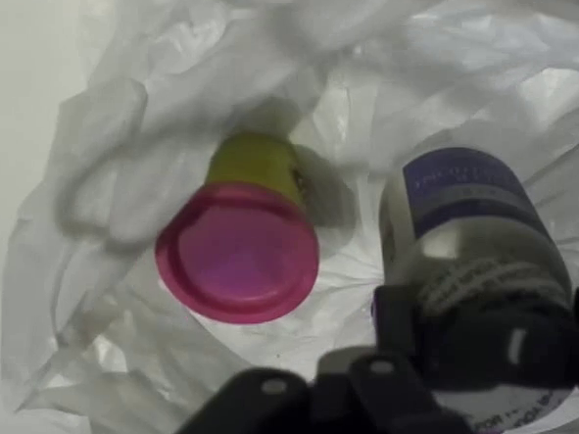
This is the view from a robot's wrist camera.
What distance is the white-grey bottle at (474, 245) from the camera at?
Its depth is about 6.8 inches.
Would you say pixel (278, 130) or pixel (500, 262) is farther from the camera?
It's pixel (278, 130).
Compute the depth of pixel (354, 388) in camera coordinates.
Around 4.7 inches.
How far does pixel (320, 412) lie from the point of view of this shot?
Maybe 4.7 inches.
Does the gap between the lens and pixel (118, 430) exceed 21 inches? Write 1 for yes and 0 for no.
0
